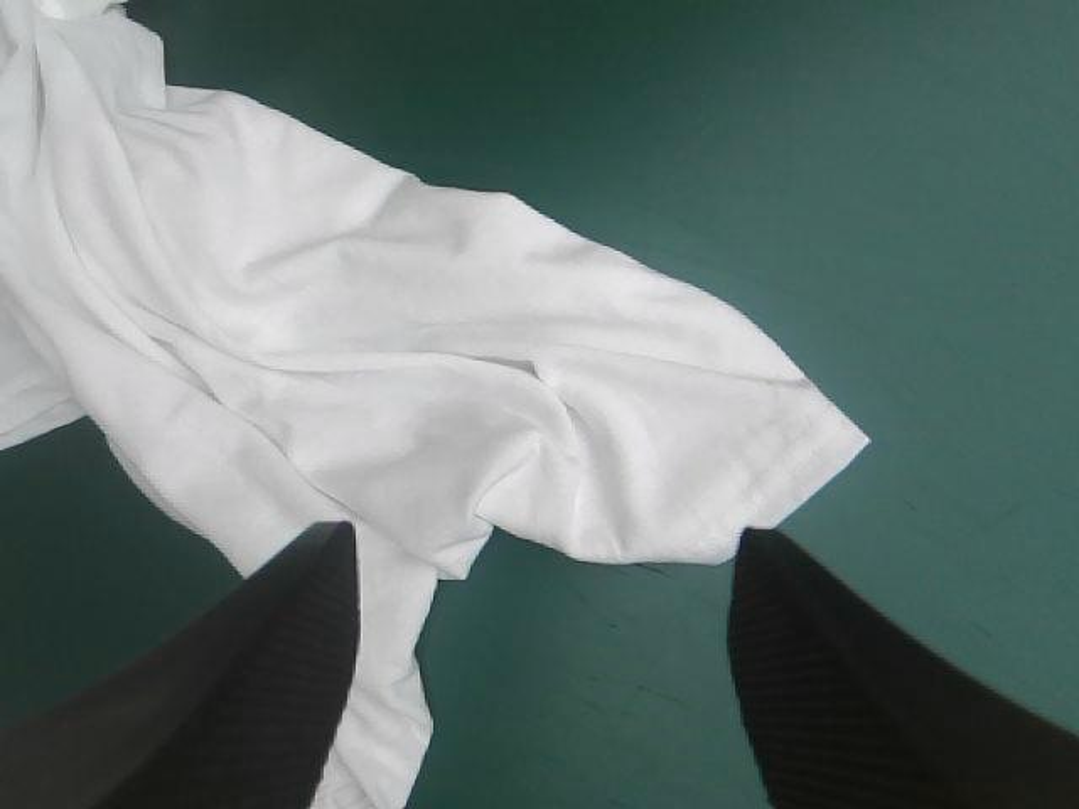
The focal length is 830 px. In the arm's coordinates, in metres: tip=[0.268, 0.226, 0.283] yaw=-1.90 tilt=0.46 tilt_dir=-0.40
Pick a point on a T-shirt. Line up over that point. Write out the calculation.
T-shirt: pixel (508, 388)
Spot straight below the gripper: (519, 501)
Gap right in the image ≈ -0.005 m
Gap up in the image ≈ 0.043 m
Image right, in the arm's axes = (cos(yaw), sin(yaw)) = (cos(-1.90), sin(-1.90)) = (-0.323, -0.946)
Image up, in the arm's axes = (-sin(yaw), cos(yaw)) = (0.946, -0.323)
Move = gap right * image right + gap up * image up = -0.005 * (-0.323, -0.946) + 0.043 * (0.946, -0.323) = (0.042, -0.009) m
Goal = tip + move = (0.268, 0.226) + (0.042, -0.009) = (0.310, 0.217) m
Length of the move = sqrt(0.042^2 + (-0.009)^2) = 0.043 m
Lined up before moving (within 0.02 m)? 0.043 >= 0.02, so no
